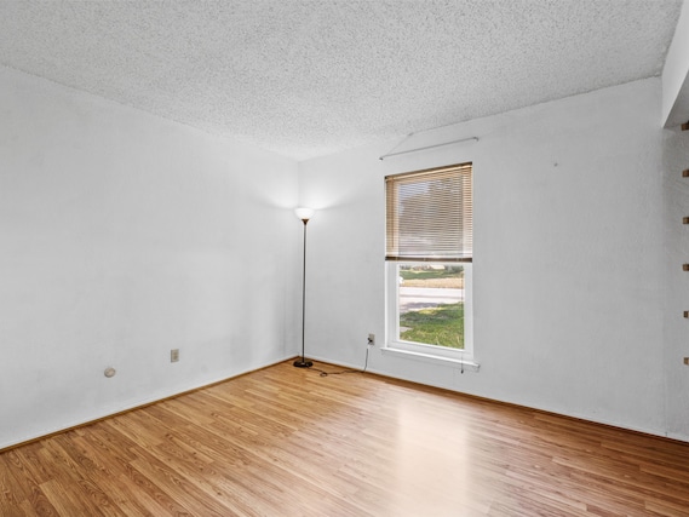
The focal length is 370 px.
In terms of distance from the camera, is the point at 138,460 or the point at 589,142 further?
the point at 589,142

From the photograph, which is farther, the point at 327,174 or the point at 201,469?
the point at 327,174

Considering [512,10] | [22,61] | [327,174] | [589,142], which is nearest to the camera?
[512,10]

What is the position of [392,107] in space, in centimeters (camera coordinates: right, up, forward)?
(40, 125, 311)

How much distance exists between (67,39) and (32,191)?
3.36 ft

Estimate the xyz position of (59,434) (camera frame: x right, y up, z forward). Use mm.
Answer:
(-1991, -1227, 2572)

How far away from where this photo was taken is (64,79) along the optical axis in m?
2.57

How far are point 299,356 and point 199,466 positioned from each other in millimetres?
2410

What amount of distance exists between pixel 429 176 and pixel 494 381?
1966 mm

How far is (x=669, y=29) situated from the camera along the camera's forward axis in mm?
2112

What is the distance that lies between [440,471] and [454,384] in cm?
134

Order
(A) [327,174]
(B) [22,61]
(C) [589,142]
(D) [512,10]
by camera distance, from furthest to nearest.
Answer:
(A) [327,174] → (C) [589,142] → (B) [22,61] → (D) [512,10]

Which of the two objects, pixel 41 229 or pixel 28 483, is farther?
pixel 41 229

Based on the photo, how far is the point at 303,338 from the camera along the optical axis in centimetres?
431

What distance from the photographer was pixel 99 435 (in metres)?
2.56

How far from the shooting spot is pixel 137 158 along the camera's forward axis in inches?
121

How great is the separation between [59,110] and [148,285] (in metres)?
1.43

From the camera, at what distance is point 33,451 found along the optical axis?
2346 millimetres

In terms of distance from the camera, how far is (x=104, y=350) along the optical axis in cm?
286

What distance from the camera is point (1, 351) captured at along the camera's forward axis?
2.36 m

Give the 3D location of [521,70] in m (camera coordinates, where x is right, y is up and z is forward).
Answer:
(1.19, 1.26, 2.54)

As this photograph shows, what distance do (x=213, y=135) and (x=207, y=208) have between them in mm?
741

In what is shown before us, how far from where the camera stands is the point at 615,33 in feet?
7.02
